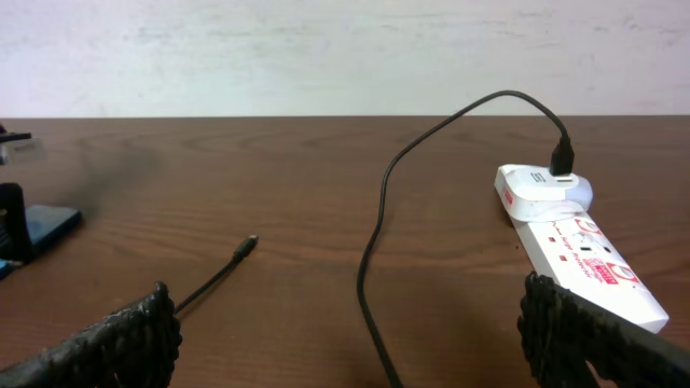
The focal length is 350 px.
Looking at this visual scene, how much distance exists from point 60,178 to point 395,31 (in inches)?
20.72

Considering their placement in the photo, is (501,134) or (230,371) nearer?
(230,371)

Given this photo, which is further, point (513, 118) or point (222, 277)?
point (513, 118)

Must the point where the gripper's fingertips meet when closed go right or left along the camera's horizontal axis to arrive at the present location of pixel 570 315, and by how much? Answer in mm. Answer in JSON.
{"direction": "right", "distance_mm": 51}

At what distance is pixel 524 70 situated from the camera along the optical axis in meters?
0.540

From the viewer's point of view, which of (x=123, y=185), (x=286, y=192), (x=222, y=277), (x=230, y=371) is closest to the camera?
(x=230, y=371)

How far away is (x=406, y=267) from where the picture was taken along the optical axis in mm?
312

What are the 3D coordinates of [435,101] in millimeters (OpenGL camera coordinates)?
(155, 151, -582)

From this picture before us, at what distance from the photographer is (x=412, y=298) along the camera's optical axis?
285 millimetres

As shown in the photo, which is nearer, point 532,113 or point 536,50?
point 536,50

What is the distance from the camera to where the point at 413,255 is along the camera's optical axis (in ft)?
1.065

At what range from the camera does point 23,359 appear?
25.9 centimetres

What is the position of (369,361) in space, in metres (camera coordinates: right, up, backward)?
(0.019, -0.118, -0.243)

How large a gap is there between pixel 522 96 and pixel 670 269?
0.337 meters

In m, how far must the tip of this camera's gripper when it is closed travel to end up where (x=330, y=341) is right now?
0.179

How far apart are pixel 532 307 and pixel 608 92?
2.022 feet

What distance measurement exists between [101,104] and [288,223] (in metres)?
0.516

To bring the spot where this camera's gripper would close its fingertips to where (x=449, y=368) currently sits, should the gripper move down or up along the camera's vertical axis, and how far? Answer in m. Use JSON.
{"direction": "down", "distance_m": 0.084}

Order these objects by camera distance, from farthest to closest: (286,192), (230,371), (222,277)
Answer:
(286,192) → (222,277) → (230,371)

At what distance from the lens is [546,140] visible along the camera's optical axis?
0.494 metres

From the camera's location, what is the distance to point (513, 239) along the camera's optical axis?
1.094 feet

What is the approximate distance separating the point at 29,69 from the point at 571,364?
2.828ft

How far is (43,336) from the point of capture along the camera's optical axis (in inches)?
10.77

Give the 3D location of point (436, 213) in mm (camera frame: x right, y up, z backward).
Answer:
(100, -23, -373)

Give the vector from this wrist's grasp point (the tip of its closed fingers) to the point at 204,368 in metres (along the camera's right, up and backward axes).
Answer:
(-0.097, -0.089, -0.150)

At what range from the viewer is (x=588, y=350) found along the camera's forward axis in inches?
2.89

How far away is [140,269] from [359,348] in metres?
0.221
